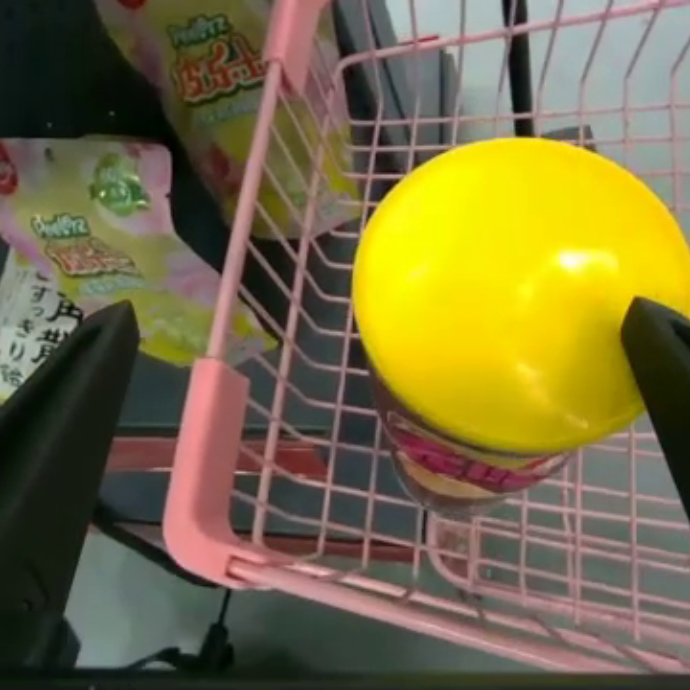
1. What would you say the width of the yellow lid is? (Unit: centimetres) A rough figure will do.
around 6 cm
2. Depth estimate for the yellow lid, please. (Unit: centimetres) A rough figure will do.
around 12 cm
